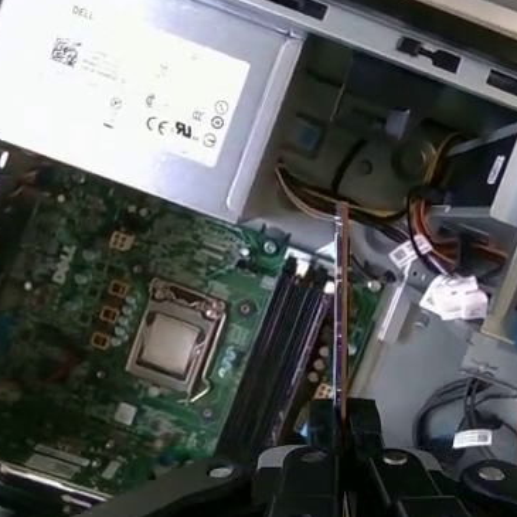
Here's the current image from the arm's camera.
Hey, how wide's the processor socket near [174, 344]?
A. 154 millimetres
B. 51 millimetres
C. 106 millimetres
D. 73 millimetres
B. 51 millimetres
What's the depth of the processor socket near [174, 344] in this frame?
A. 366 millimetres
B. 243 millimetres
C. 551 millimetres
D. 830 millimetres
A. 366 millimetres
